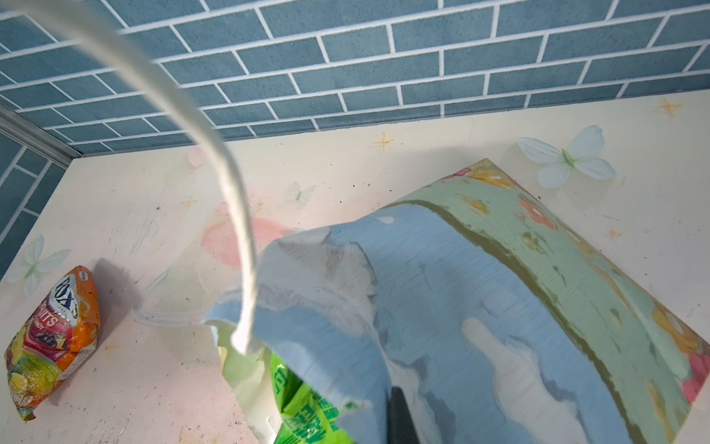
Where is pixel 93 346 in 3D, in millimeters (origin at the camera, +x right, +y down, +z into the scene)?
(-334, 152, 401)

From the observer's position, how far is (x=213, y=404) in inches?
13.65

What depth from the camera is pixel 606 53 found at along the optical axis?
1.148ft

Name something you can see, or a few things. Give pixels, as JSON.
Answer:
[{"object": "white cord handle", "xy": [232, 182]}]

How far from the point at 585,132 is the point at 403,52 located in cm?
26.2

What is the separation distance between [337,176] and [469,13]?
0.254m

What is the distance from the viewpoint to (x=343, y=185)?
1.439 feet

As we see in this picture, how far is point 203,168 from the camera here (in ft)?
1.762

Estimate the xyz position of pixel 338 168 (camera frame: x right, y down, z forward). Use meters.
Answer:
(-0.021, -0.074, 0.454)

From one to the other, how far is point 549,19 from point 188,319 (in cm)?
57.4

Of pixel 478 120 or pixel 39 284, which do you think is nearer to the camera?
pixel 478 120

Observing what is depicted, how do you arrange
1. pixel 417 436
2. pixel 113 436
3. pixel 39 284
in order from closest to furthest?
pixel 417 436
pixel 113 436
pixel 39 284

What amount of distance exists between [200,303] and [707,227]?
2.022 feet

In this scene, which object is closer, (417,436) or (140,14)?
(417,436)

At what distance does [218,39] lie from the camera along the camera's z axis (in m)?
0.420

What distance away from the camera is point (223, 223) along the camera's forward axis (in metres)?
0.468

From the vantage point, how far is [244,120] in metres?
0.537

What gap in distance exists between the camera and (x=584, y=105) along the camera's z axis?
0.383 meters
